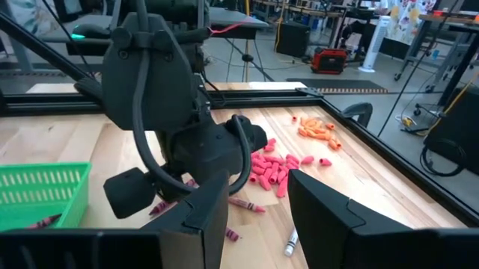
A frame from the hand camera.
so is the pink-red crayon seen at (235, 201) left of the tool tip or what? yes
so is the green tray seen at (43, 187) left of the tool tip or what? yes
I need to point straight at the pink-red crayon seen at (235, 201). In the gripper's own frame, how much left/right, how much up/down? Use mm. 16 millimetres left, then 148 millimetres down
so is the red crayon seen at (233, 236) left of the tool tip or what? yes
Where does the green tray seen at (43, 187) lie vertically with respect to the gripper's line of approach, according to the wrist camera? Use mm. 109 millimetres down
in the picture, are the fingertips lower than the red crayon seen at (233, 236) no
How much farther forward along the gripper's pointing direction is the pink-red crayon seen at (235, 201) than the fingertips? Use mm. 186 millimetres
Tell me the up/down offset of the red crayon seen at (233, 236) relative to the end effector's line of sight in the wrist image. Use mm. 158 millimetres down
